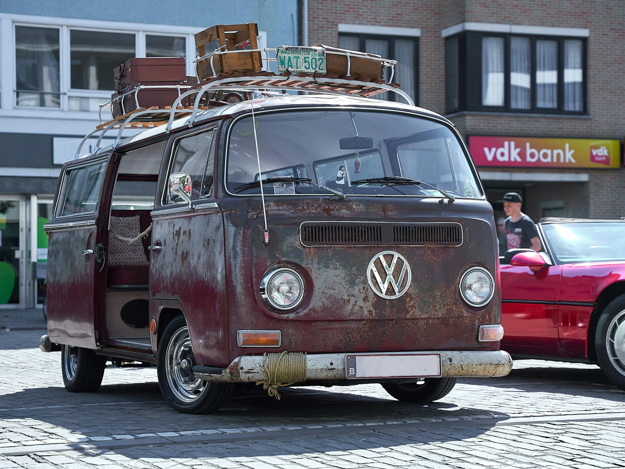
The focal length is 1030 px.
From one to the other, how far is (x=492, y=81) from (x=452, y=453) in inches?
776

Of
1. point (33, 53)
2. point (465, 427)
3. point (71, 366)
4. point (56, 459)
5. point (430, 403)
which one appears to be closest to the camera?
point (56, 459)

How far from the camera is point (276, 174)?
22.2 ft

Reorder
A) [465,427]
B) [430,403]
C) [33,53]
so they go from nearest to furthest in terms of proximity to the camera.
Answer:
[465,427], [430,403], [33,53]

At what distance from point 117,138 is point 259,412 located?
8.77 feet

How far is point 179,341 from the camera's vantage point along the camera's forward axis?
23.7ft

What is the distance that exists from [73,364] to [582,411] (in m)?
4.59

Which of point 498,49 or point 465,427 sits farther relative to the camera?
point 498,49

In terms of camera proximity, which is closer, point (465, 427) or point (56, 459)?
point (56, 459)

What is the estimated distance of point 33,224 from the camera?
22242mm

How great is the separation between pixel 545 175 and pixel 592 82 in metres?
2.71

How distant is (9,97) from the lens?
21451 millimetres

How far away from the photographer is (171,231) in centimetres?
738

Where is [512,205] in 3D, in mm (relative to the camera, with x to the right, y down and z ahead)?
(2280, -328, 11741)

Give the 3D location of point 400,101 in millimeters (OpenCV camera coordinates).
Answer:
(2081, -3144, 24265)

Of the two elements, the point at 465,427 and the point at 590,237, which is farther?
the point at 590,237

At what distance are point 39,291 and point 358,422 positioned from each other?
16.8 metres

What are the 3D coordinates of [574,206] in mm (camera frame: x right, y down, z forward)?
(6448, -684, 25330)

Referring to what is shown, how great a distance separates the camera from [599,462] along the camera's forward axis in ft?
17.5

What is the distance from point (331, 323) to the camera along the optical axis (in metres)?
6.53

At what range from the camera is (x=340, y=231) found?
21.6ft

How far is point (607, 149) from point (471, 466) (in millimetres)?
20980

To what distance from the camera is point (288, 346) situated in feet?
21.1
